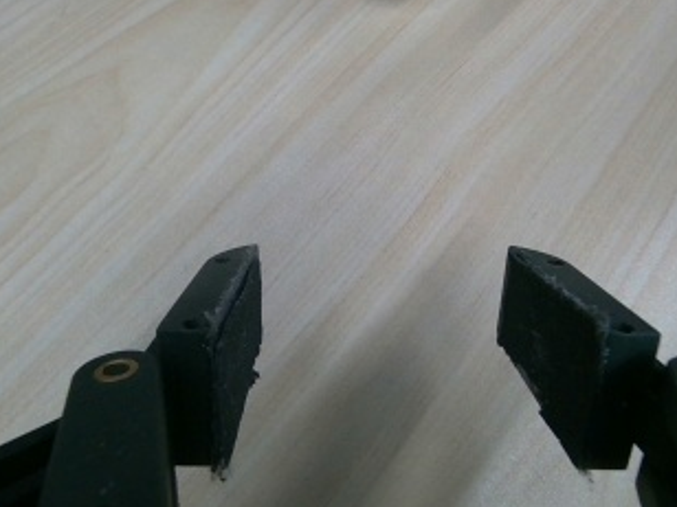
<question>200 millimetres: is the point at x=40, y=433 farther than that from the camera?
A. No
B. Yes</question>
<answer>A.</answer>
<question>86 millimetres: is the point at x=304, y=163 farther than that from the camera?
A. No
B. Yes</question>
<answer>B.</answer>
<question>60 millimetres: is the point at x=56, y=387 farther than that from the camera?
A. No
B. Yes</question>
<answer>B.</answer>
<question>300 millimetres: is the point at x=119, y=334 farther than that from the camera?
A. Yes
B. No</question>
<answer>B.</answer>
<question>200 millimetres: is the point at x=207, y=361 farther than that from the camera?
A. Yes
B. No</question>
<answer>B.</answer>
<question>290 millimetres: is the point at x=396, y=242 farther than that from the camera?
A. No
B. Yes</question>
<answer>A.</answer>
